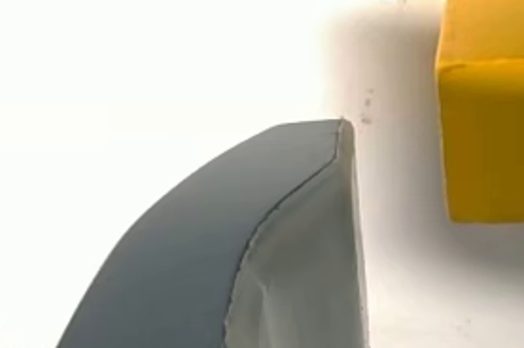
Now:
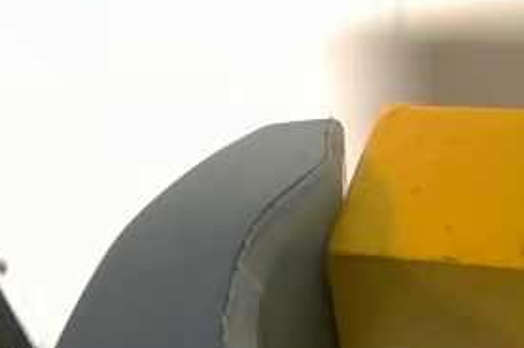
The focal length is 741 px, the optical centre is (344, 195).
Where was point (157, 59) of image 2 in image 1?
[143, 150]
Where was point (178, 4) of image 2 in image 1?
[164, 106]
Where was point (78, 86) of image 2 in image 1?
[67, 168]
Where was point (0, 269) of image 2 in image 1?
out of view
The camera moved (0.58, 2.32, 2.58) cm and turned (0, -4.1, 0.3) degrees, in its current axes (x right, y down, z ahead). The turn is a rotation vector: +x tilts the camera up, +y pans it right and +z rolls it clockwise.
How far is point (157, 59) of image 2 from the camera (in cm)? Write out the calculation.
Same point in image 1: (143, 150)
Lens distortion: small
Corrected for the turn = (143, 150) rotated by (0, 4.1, -0.3) degrees = (199, 152)
Disparity in y = 152 - 59 = 93 px
Pixels from centre = 152 - 195 = -43 px
Depth = (focal length · move down - pixels from centre · move ahead) / disparity = (741 · 2.32 - (-43) · 2.58) / 93 = (1719.12 - (-110.94)) / 93 = 1830.06 / 93 = 19.7 cm
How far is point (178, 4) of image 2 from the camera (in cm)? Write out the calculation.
Same point in image 1: (164, 106)
Lens distortion: small
Corrected for the turn = (164, 106) rotated by (0, 4.1, -0.3) degrees = (219, 108)
Disparity in y = 108 - 4 = 104 px
Pixels from centre = 108 - 195 = -87 px
Depth = (focal length · move down - pixels from centre · move ahead) / disparity = (741 · 2.32 - (-87) · 2.58) / 104 = (1719.12 - (-224.46)) / 104 = 1943.58 / 104 = 18.7 cm
